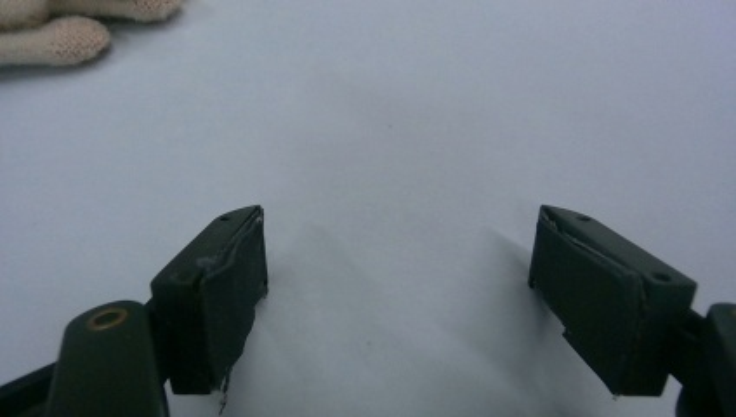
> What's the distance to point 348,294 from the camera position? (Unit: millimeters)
I'd say 106 mm.
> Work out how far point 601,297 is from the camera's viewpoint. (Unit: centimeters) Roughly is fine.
Roughly 7 cm from the viewpoint.
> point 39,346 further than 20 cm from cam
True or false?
False.
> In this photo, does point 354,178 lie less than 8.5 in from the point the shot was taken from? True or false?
True.
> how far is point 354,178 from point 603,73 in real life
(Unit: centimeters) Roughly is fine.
~11 cm
